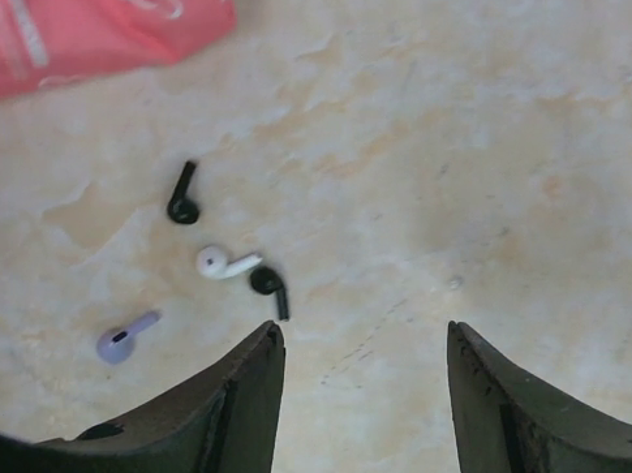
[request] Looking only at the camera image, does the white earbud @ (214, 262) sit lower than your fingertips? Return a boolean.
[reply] False
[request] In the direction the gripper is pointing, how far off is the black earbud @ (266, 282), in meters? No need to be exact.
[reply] Roughly 0.09 meters
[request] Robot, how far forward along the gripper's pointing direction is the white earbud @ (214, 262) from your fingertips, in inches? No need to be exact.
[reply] Roughly 4 inches
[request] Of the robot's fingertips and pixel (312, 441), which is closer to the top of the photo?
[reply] The robot's fingertips
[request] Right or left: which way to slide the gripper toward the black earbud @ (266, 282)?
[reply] Left
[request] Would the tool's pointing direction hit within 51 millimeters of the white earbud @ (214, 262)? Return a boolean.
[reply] False
